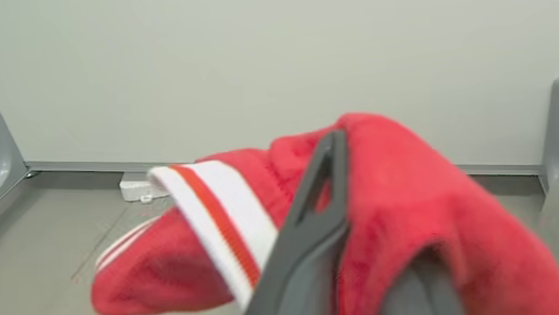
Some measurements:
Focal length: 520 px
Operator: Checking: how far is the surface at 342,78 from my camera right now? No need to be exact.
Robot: It's about 75 cm away.
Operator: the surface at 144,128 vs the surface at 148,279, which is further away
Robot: The surface at 144,128 is more distant.
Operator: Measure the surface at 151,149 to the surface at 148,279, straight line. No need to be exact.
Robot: Around 83 cm.
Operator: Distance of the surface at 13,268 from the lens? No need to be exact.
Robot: Maybe 89 cm.
